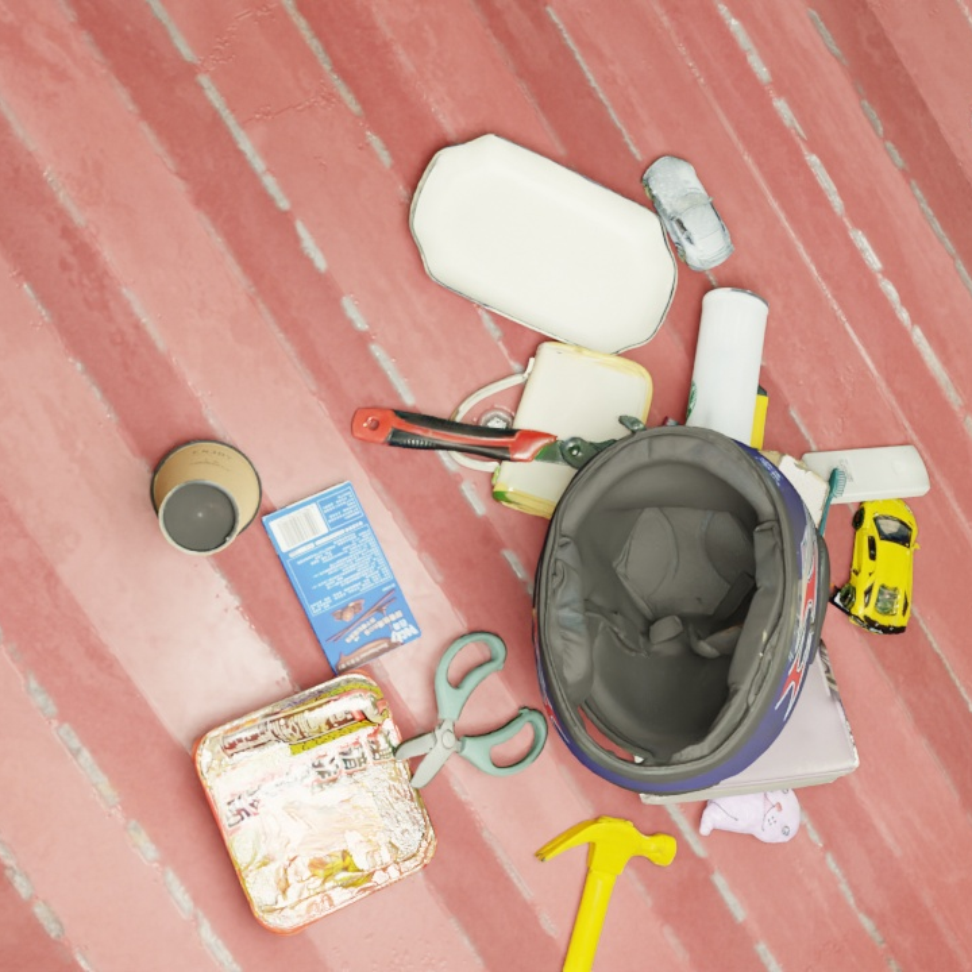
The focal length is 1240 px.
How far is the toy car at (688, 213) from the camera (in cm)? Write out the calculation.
Opposite edges: (657, 158), (716, 266)
Real size across the view: about 12.4 cm
Size in the image = sqrt((716 - 657)^2 + (266 - 158)^2) = 123 px
Depth = focal length * real size / size in the image = 1240 * 12.4 / 123 = 125.0 cm
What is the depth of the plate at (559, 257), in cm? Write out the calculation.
Opposite edges: (417, 183), (669, 309)
Real size across the view: about 27.1 cm
Size in the image = sqrt((669 - 417)^2 + (309 - 183)^2) = 282 px
Depth = focal length * real size / size in the image = 1240 * 27.1 / 282 = 119.2 cm
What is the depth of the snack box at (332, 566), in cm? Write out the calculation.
Opposite edges: (304, 498), (379, 656)
Real size across the view: about 15.7 cm
Size in the image = sqrt((379 - 304)^2 + (656 - 498)^2) = 175 px
Depth = focal length * real size / size in the image = 1240 * 15.7 / 175 = 111.2 cm
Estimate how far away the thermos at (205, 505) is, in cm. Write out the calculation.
Opposite edges: (205, 440), (205, 555)
Real size across the view: about 9.6 cm
Size in the image = 555 - 440 = 115 px
Depth = focal length * real size / size in the image = 1240 * 9.6 / 115 = 103.5 cm
